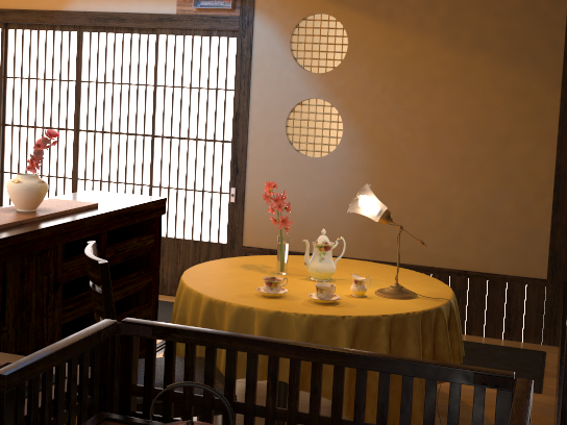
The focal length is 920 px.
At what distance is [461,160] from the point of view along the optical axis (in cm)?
624

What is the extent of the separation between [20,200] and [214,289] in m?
0.97

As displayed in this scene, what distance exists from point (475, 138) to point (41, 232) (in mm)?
3281

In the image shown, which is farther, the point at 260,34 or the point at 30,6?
the point at 30,6

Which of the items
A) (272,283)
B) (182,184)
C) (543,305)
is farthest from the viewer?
(182,184)

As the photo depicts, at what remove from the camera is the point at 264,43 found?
6.55 m

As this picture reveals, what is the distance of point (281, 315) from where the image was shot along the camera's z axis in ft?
12.8

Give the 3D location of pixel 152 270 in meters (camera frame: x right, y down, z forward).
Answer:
(-0.72, 0.32, 5.13)

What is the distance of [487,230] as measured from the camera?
6.25 meters

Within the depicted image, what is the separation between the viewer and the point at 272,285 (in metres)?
4.13

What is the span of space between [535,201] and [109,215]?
2.98 m

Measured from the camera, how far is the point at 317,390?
8.35ft

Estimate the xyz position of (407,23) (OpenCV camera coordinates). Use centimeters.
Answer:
(84, -129, 623)

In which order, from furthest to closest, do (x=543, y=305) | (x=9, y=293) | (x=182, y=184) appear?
(x=182, y=184) → (x=543, y=305) → (x=9, y=293)

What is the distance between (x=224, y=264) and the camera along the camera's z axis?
4.80 metres

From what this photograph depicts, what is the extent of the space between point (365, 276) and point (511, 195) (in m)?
1.90

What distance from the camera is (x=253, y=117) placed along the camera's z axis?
6.64 metres

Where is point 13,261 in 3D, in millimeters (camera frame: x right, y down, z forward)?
(-1110, 202, 3807)

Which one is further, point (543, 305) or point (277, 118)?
point (277, 118)

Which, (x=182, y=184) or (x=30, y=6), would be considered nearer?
(x=30, y=6)

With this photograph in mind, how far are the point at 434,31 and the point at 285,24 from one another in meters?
1.06

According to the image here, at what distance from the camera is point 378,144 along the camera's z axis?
21.0ft

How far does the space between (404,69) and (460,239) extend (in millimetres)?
1215
